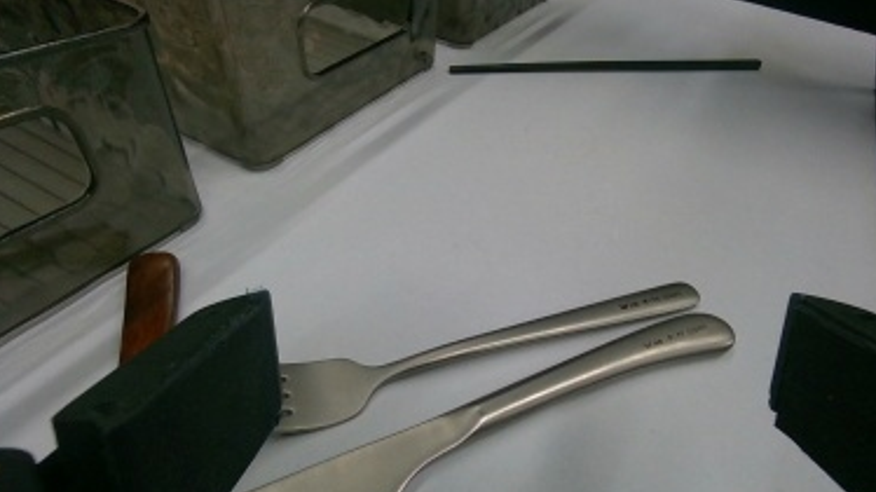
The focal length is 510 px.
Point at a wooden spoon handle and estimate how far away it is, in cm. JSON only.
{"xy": [153, 268], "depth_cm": 17.5}
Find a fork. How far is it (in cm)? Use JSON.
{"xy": [329, 387], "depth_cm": 15.9}
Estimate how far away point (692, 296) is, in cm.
20.4
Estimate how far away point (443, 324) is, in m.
0.183
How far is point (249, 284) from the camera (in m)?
0.185
